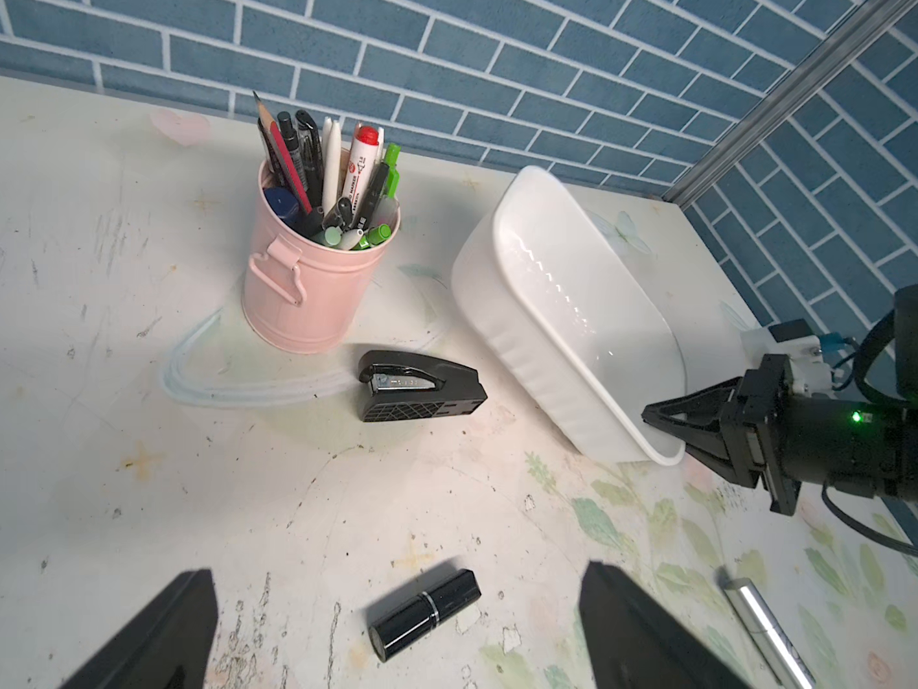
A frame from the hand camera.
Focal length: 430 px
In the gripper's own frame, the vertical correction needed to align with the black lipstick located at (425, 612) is 18.2 cm down.
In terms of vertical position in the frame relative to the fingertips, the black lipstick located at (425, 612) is further down.
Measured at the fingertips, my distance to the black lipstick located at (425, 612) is 21.1 cm.
